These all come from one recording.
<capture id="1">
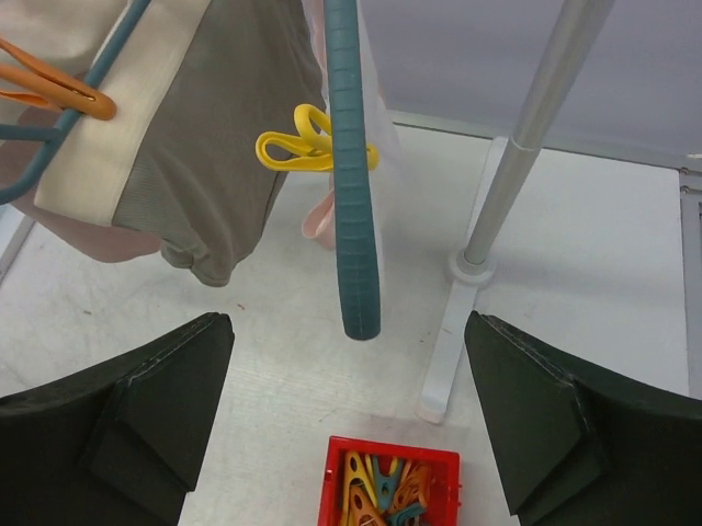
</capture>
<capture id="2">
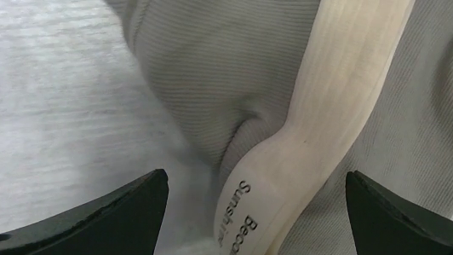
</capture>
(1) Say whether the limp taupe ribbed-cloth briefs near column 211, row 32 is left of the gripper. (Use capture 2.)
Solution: yes
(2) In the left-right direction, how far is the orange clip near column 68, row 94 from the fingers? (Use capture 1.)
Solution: 13.0 centimeters to the left
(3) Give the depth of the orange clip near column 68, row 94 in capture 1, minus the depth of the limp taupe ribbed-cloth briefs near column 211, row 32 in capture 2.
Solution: 7.0 centimeters
